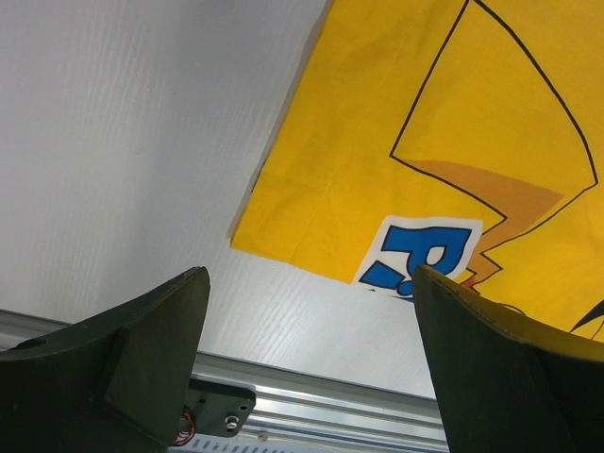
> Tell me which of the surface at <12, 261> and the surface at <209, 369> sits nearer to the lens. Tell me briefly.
The surface at <12, 261> is in front.
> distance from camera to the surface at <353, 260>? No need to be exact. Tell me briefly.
28 centimetres.
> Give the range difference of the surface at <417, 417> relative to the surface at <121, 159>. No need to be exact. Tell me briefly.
The gap is 19 centimetres.
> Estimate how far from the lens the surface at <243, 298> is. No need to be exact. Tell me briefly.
Somewhere near 29 centimetres.
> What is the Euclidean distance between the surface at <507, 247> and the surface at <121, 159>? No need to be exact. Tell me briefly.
28 centimetres
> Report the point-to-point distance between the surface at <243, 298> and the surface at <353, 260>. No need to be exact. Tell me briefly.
approx 9 centimetres
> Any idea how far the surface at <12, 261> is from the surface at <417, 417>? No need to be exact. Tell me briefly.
Around 41 centimetres.
